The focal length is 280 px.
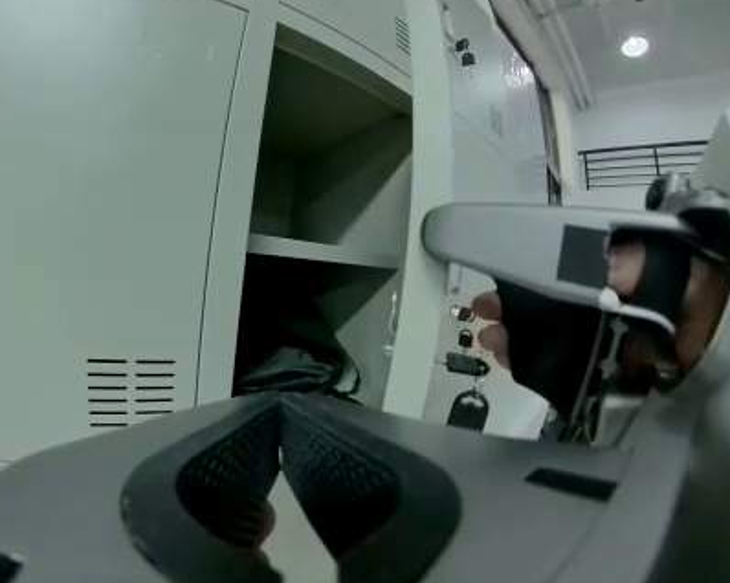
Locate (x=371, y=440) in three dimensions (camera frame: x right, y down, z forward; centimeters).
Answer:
(0.4, 4.5, 8.1)

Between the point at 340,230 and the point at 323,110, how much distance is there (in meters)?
0.223

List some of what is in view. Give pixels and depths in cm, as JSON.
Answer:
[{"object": "shelf", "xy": [323, 253], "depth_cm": 32.0}]

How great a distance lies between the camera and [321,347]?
0.385 meters

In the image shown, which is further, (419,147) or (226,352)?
(226,352)

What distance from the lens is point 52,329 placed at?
110mm

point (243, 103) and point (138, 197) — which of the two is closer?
point (138, 197)

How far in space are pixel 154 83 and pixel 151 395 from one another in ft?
0.806

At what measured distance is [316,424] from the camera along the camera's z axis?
0.092m

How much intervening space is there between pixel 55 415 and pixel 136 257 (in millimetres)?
142

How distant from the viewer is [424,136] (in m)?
0.144

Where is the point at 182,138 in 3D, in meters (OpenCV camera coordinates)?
(-0.128, -0.113, 0.153)

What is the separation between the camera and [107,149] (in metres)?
0.117

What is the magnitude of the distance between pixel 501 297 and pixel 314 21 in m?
0.315

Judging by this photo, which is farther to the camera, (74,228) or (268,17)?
(268,17)

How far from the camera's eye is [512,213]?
0.347 feet

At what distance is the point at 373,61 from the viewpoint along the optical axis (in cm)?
27.6

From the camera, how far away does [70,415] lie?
0.406 ft
